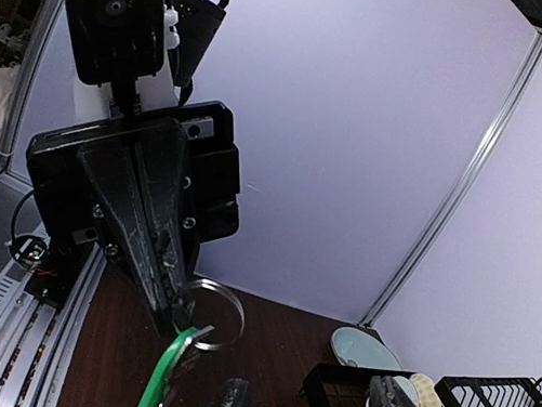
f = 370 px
Operator: Now determine: pixel column 177, row 112 or pixel column 305, row 17, which is farther from the camera?
Robot: Pixel column 305, row 17.
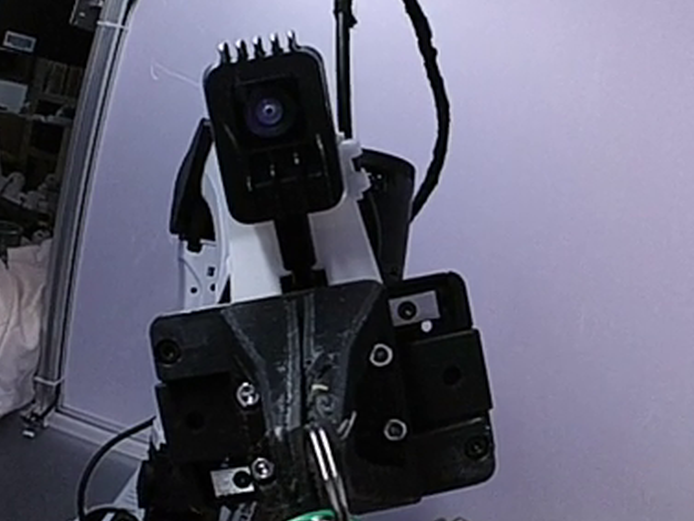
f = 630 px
Operator: Now determine: pixel column 254, row 102 or pixel column 687, row 275, which is farther from the camera?
Robot: Pixel column 687, row 275.
